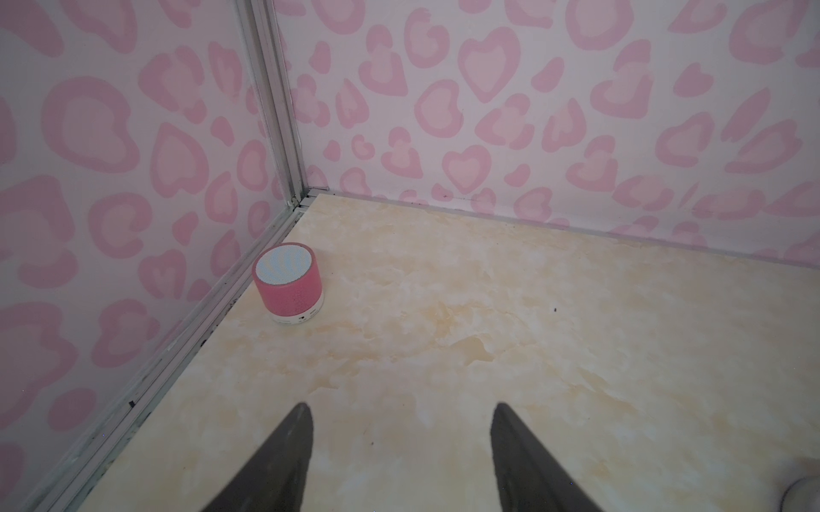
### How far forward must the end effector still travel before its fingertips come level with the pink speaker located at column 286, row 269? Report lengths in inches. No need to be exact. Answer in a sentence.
Along where the gripper points, the separation between its tips and the pink speaker located at column 286, row 269 is 7 inches.

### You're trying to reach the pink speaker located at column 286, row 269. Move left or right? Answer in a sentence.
To line up with the pink speaker located at column 286, row 269, the gripper must shift left.

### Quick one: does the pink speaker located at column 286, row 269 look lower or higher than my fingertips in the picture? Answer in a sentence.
In the picture, the pink speaker located at column 286, row 269 appears higher than the fingertips.

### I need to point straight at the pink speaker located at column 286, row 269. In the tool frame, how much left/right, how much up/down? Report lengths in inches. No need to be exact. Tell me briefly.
Go 4 inches to the left and 2 inches down.

